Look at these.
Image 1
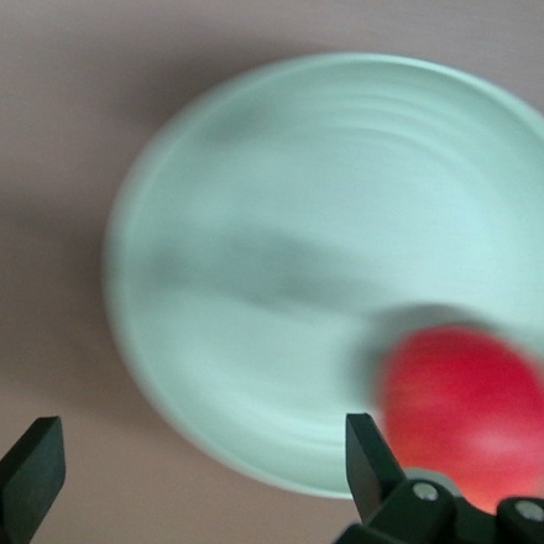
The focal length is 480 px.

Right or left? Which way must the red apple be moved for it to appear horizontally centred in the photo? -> left
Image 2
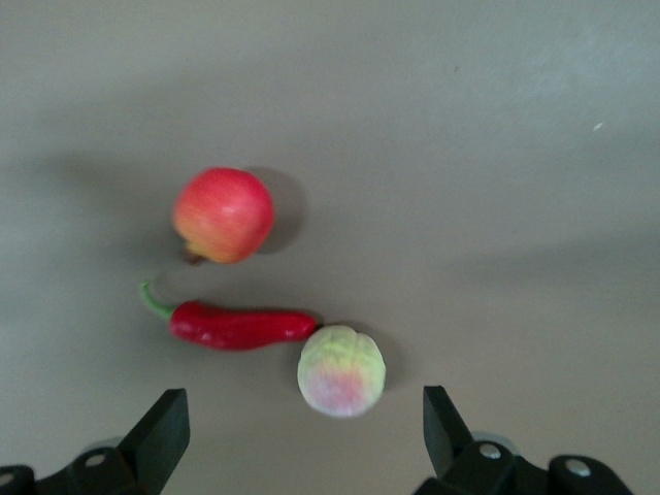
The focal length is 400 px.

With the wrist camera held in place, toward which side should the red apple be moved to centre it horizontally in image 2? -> right
